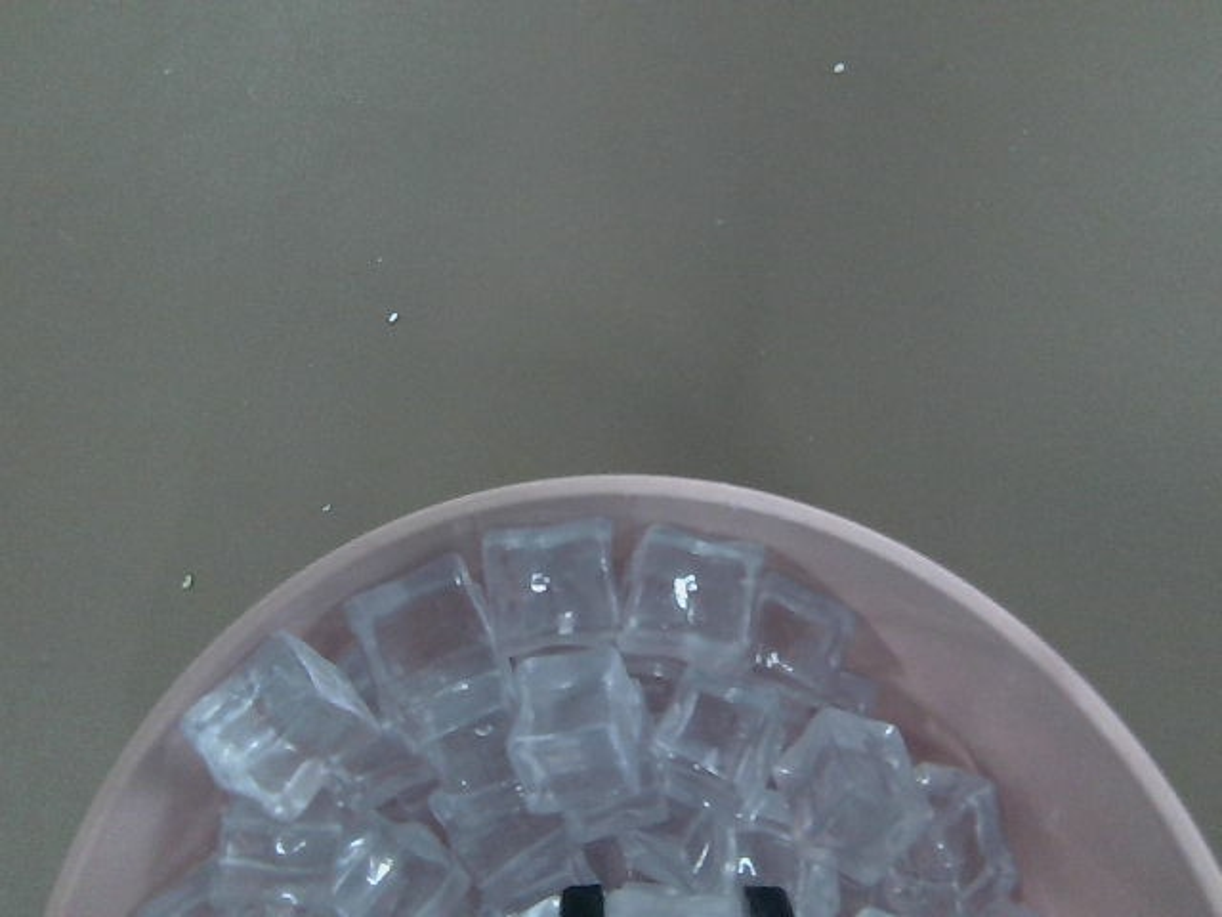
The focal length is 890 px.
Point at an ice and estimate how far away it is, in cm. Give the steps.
Position in the image: (690, 600)
Endpoints: (627, 585), (750, 610)
Size in pixels = sqrt((750 - 627)^2 + (610 - 585)^2) = 126 px
Actual size ≈ 2.4 cm
Depth = focal length * actual size / size in pixels = 890 * 2.4 / 126 = 17.0 cm
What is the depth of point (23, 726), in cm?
26.3
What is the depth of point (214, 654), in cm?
16.3
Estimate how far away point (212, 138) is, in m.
0.295
